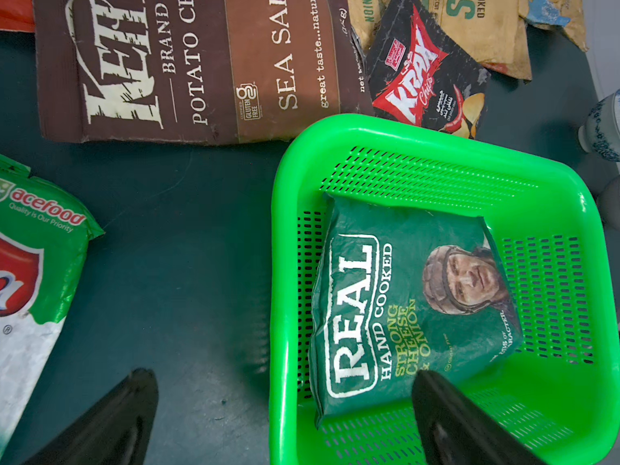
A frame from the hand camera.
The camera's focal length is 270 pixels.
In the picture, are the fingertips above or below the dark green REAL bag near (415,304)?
Below.
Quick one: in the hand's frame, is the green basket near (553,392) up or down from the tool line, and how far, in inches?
7.5 in down.
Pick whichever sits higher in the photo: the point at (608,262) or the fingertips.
The point at (608,262).
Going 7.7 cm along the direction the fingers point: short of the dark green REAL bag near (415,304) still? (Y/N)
Y.
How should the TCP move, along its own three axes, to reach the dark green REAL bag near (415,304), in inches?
5.2 in right, 3.9 in down and 6.1 in forward.
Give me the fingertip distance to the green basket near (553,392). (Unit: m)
About 0.371 m.
